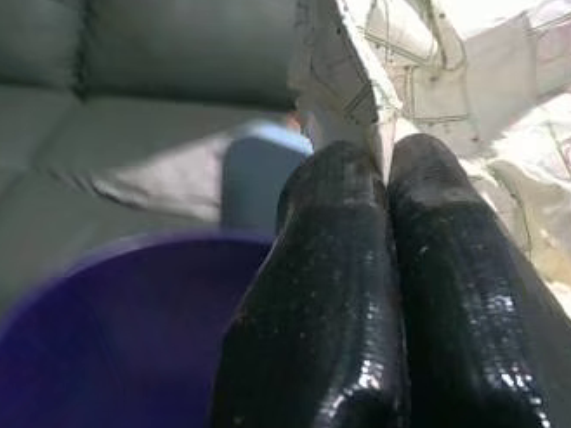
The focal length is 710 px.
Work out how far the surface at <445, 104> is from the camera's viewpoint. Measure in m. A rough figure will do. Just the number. 0.14
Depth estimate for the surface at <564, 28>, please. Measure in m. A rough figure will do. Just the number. 0.15
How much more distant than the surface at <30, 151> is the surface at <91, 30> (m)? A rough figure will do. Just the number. 0.16
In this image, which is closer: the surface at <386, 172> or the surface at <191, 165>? surface at <386, 172>
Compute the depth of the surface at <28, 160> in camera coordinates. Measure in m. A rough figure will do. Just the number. 0.89
